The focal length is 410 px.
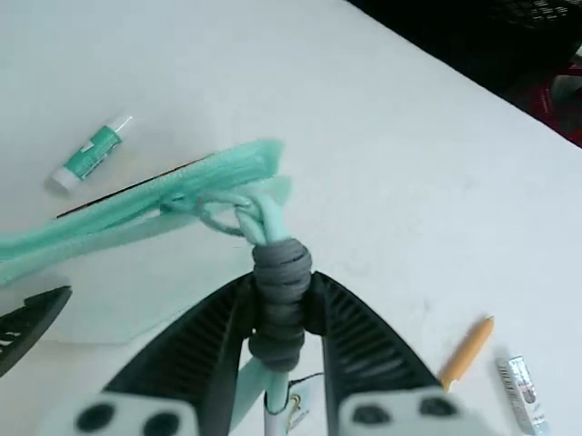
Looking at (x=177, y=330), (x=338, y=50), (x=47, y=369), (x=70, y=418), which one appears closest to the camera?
(x=70, y=418)

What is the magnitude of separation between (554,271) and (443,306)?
12.2 cm

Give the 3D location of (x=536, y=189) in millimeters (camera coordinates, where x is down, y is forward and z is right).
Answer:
(-22, 417, 252)

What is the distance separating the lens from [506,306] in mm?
374

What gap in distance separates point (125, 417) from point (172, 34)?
0.405 meters

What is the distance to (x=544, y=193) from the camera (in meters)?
0.416

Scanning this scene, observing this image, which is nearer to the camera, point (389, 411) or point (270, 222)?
point (389, 411)

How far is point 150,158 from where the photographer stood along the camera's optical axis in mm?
365

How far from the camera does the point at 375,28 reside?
44.9 cm

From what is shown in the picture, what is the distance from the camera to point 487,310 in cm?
37.0

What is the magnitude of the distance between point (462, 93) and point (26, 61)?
429mm

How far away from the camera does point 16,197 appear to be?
0.337 metres

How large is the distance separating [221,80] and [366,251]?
21.4cm

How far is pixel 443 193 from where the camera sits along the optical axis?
1.311ft

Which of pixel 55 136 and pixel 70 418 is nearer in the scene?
pixel 70 418

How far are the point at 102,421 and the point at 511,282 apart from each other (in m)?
0.392

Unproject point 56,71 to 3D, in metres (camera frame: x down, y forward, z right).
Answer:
(-0.129, 0.379, -0.210)

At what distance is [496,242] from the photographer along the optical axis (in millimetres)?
392

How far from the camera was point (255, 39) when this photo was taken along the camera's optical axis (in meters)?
0.422

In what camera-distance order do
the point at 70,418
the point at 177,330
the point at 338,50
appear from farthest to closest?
1. the point at 338,50
2. the point at 177,330
3. the point at 70,418

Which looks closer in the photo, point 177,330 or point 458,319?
point 177,330

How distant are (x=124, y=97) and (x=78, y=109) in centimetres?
4.0

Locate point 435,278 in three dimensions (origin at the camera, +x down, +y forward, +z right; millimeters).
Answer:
(60, 372, 134)
